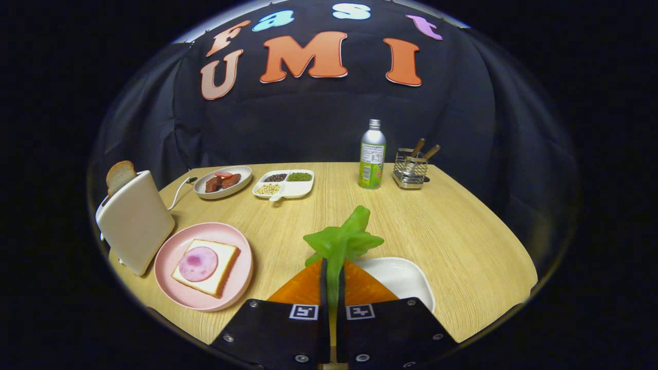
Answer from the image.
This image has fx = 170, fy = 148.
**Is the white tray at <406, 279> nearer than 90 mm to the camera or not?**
no

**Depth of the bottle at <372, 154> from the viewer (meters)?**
0.401

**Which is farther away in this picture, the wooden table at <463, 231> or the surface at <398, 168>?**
surface at <398, 168>

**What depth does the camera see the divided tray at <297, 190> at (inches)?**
16.8

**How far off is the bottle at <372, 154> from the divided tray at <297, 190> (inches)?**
8.6

